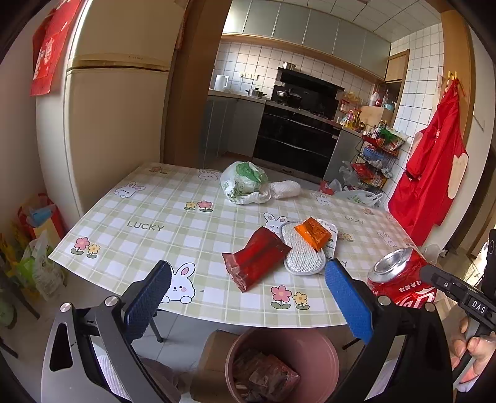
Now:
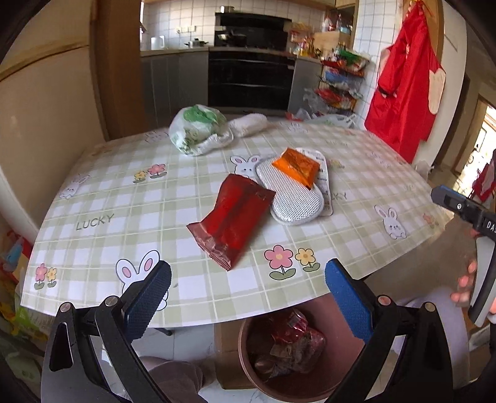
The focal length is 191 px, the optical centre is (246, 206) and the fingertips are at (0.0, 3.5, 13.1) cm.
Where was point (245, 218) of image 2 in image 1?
[265, 261]
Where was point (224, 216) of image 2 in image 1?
[251, 255]
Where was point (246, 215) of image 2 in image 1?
[266, 259]
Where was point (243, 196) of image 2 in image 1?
[267, 245]
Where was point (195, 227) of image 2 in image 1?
[228, 256]
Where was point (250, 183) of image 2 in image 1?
[275, 237]
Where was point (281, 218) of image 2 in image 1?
[290, 268]
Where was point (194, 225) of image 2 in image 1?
[228, 255]
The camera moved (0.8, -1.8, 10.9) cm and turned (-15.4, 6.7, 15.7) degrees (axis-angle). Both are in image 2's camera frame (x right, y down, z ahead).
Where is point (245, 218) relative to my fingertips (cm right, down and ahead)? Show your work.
Same point in image 1: (265, 261)
Lens distortion: too large to triangulate
Depth ≈ 27.3 cm
Right of the camera = (x - centre x) · depth / focal length = (245 - 246) · 27.3 / 191 = -0.1 cm
Down from the camera = (y - centre y) · depth / focal length = (218 - 206) · 27.3 / 191 = 1.7 cm
Offset = (right, down, depth) - fingertips = (-0.1, 1.7, 27.3) - (0.0, 3.5, 13.1) = (-0.1, -1.8, 14.2) cm
Between the fingers? no
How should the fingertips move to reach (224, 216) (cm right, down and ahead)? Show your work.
Same point in image 1: (251, 255)
Lens distortion: too large to triangulate
Depth ≈ 26.4 cm
Right of the camera = (x - centre x) · depth / focal length = (224 - 246) · 26.4 / 191 = -3.0 cm
Down from the camera = (y - centre y) · depth / focal length = (216 - 206) · 26.4 / 191 = 1.4 cm
Offset = (right, down, depth) - fingertips = (-3.0, 1.4, 26.4) - (0.0, 3.5, 13.1) = (-3.0, -2.1, 13.3) cm
Between the fingers? no
